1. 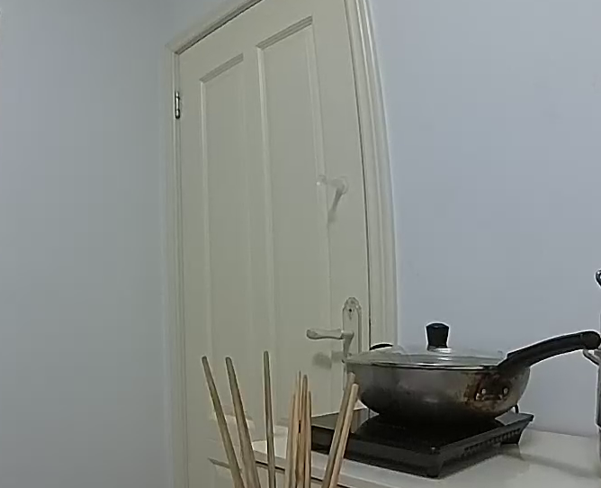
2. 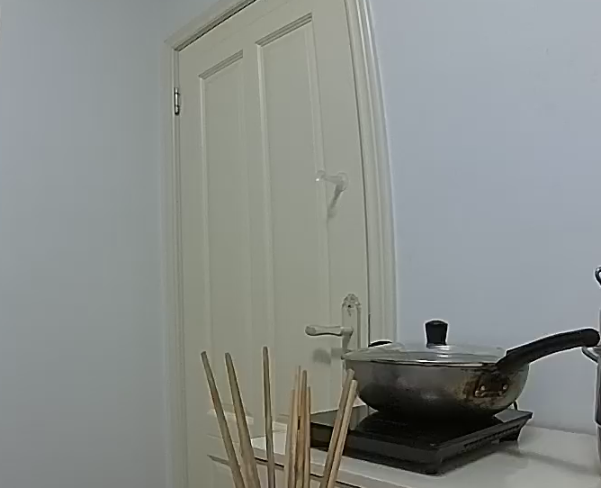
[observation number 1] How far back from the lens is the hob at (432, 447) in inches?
26.7 inches
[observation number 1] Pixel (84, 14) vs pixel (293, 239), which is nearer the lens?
pixel (293, 239)
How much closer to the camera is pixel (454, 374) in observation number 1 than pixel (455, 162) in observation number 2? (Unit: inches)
16.6 inches
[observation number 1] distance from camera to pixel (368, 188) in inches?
52.2 inches
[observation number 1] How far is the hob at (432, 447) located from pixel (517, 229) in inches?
21.4 inches
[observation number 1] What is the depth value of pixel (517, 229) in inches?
41.5 inches
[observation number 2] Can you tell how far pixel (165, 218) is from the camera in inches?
78.6 inches
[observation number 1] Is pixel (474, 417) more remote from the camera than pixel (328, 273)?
nope
